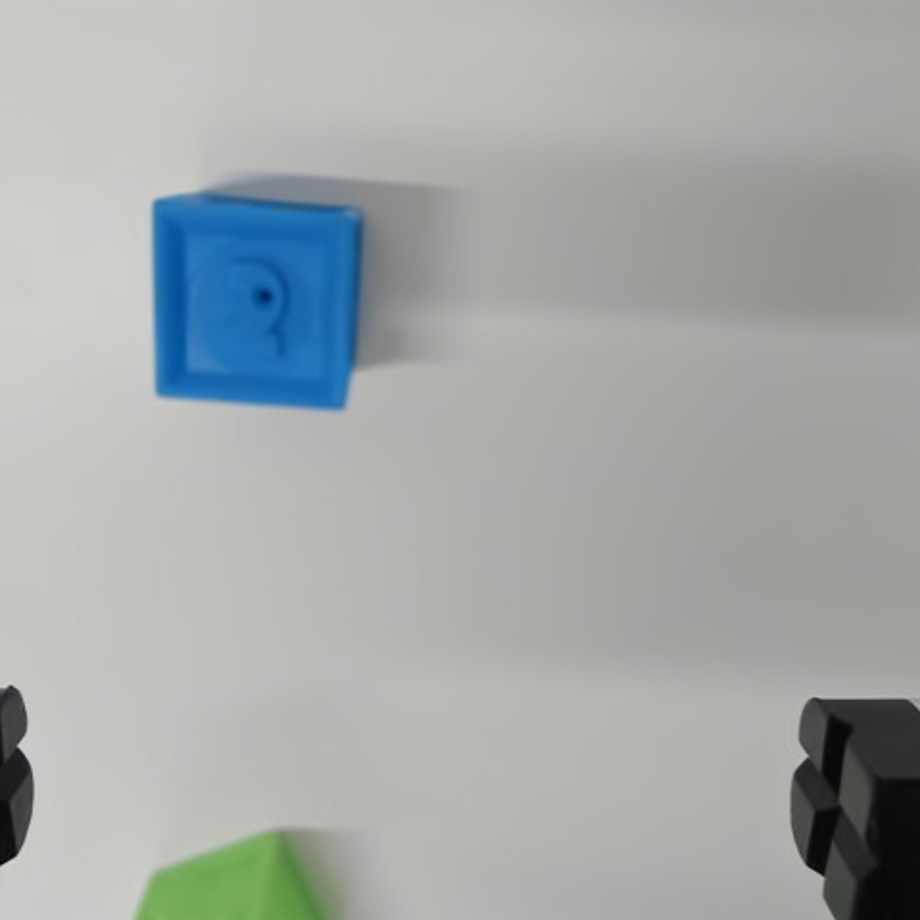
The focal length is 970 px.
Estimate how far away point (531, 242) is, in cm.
31.3
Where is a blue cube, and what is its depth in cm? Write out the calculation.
Position in the image: (253, 276)
Edges: (246, 402), (259, 201)
Span in the image = √((259 − 246)² + (402 − 201)²) = 201 px
Physical span ≈ 5.5 cm
Distance = focal length × physical span / span in the image = 970 × 5.5 / 201 = 26.5 cm
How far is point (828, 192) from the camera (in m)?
0.309
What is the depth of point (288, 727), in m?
0.361
